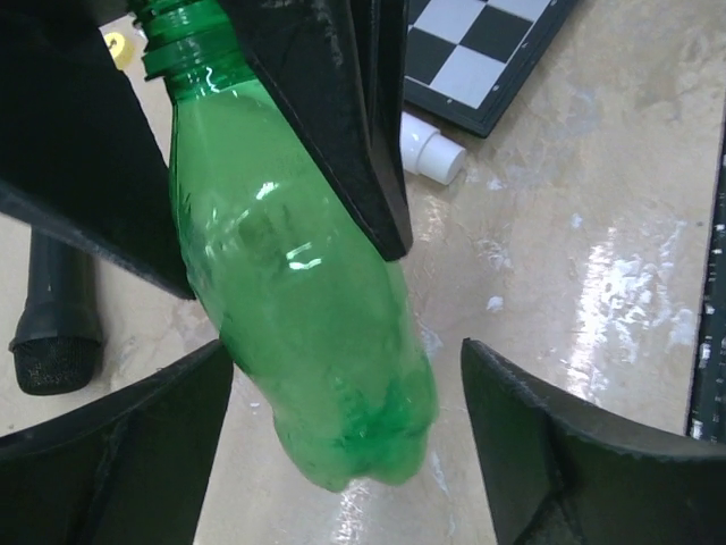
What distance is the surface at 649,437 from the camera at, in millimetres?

71

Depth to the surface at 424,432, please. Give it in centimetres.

14.6

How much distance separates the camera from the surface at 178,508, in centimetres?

10.4

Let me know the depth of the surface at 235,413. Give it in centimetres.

28.1

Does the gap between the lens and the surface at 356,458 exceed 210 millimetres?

No

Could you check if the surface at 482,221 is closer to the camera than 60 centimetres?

Yes

